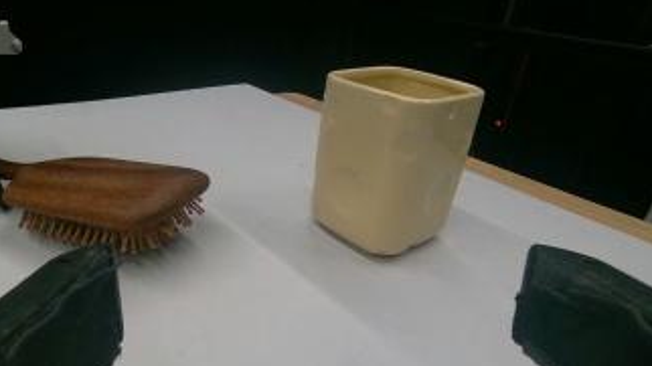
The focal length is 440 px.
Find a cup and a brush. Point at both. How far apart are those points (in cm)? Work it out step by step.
Cup: pixel (395, 158), depth ~ 25.9 cm
Brush: pixel (104, 197), depth ~ 26.5 cm
Difference across the image ~ 17.5 cm
Depth difference = 26.5 - 25.9 = 0.6 cm
Total distance = sqrt(difference across the image**2 + depth difference**2) = sqrt(17.5**2 + 0.6**2) = 17.5 cm
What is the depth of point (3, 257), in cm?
27.5
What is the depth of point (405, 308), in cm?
26.2
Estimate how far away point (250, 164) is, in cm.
42.9
